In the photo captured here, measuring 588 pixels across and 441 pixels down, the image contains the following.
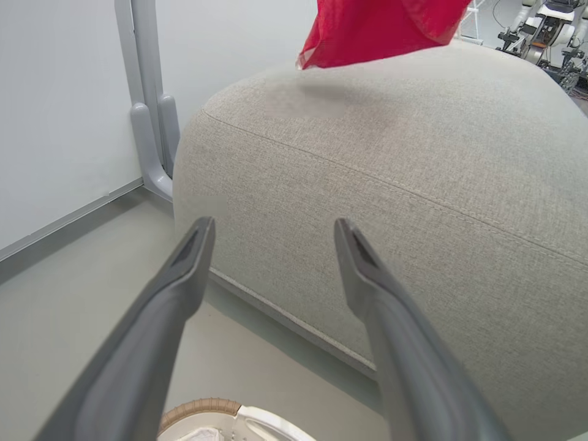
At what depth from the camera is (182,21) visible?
558mm

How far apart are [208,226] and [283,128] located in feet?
0.803

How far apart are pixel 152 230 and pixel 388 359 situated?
635 mm

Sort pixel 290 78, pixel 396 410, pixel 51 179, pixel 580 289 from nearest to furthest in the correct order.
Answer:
pixel 396 410 → pixel 580 289 → pixel 290 78 → pixel 51 179

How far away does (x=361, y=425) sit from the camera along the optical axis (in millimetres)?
426

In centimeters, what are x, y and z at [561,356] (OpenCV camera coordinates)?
(22.1, 11.2, 25.8)

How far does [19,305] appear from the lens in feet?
1.451

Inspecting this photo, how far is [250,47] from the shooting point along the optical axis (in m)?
0.774

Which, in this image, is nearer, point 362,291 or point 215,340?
point 362,291

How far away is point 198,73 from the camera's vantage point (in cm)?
65.5

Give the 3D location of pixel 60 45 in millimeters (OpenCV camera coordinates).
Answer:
(-339, -257, 387)

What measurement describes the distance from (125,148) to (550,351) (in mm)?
676

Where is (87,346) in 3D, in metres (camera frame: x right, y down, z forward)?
(-0.309, 0.191, 0.422)

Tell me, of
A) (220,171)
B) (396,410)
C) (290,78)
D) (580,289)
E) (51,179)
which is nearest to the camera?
(396,410)

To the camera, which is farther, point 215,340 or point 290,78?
point 215,340

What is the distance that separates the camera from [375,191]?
0.282 m

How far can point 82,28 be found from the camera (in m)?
0.404

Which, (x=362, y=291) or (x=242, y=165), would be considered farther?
(x=242, y=165)

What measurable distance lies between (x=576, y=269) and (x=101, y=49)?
0.650 meters

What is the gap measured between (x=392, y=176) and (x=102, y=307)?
0.487 meters

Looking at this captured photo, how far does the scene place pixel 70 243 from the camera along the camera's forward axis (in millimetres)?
551

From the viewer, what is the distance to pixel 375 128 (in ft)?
1.035

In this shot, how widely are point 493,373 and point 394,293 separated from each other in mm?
294
